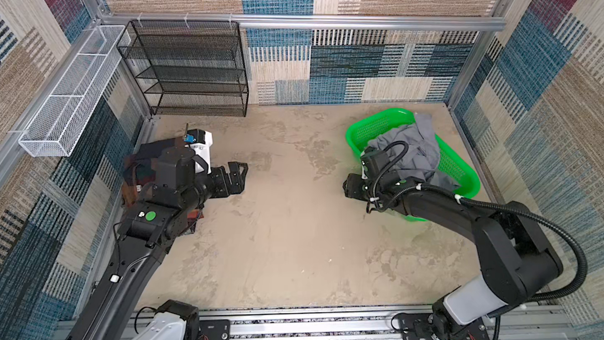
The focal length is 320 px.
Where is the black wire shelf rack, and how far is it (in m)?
(209, 77), 1.168 m
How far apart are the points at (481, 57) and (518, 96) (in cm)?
22.7
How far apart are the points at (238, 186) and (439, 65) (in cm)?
89.5
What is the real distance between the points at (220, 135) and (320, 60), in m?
0.45
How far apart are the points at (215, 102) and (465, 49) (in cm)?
93.2
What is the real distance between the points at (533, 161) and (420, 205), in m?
0.49
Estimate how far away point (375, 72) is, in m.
1.17
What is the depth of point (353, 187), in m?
0.84
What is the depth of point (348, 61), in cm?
113.3
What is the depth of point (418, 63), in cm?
114.4
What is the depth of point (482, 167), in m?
1.10
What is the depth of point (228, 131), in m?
1.17
